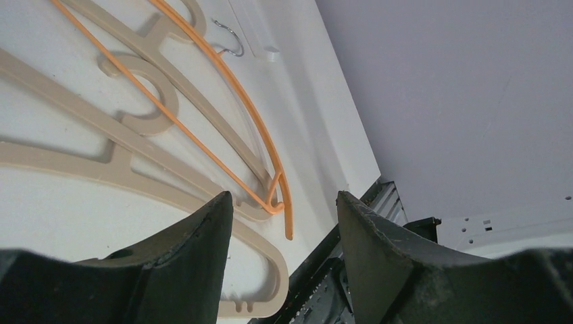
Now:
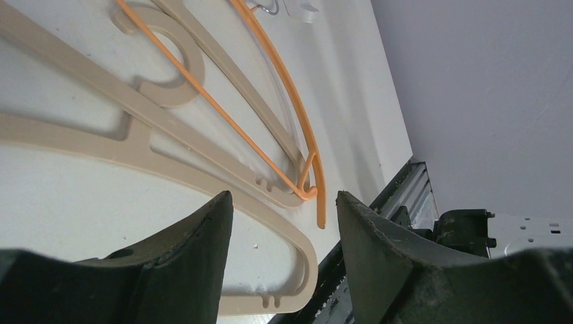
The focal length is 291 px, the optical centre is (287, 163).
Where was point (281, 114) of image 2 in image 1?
[249, 140]
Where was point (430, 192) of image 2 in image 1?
[400, 209]
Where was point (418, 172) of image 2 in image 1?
[388, 191]
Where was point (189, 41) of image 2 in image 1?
[164, 81]
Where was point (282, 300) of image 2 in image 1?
[255, 305]
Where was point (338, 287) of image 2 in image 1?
[311, 297]
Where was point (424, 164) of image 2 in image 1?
[392, 183]
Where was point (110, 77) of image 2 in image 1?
[97, 112]
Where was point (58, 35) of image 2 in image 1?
[54, 80]
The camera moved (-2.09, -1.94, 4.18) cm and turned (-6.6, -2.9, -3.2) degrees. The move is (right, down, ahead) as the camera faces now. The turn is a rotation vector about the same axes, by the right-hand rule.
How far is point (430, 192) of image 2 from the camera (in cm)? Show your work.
Same point in image 1: (400, 209)
Lens distortion: small
Without the rotation = (400, 209) rotated by (6.6, 2.9, 3.2) degrees = (414, 182)
Disparity in x = 414 − 430 = -16 px
Pixels from centre = 414 − 287 = 127 px
Depth = (focal length × move right − pixels from centre × move ahead) / disparity = (291 × (-2.09) − 127 × 4.18) / (-16) = (-608.19 − 530.86) / (-16) = -1139.05 / (-16) = 71.2 cm
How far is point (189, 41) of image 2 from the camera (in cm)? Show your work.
Same point in image 1: (164, 81)
Lens distortion: small
Without the rotation = (164, 81) rotated by (6.6, 2.9, 3.2) degrees = (182, 39)
Disparity in x = 182 − 189 = -7 px, too small to triangulate
Depth ≈ 24.9 cm
